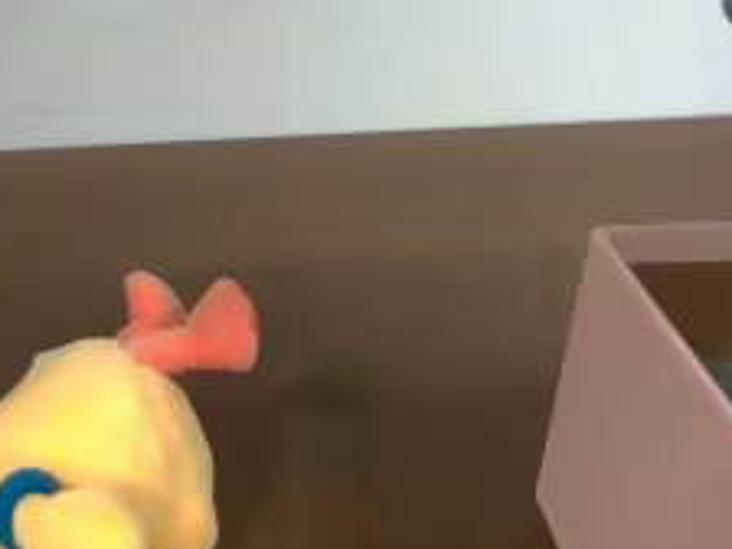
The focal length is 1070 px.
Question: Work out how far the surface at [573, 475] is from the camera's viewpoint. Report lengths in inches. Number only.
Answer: 13.4

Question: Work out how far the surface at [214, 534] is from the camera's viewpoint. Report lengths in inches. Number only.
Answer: 12.9

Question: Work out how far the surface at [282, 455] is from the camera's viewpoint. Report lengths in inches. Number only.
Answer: 15.0

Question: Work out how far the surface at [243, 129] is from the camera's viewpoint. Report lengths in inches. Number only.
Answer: 24.8

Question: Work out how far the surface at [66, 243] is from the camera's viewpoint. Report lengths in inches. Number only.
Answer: 20.0

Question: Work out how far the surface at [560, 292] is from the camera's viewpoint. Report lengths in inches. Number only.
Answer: 19.6

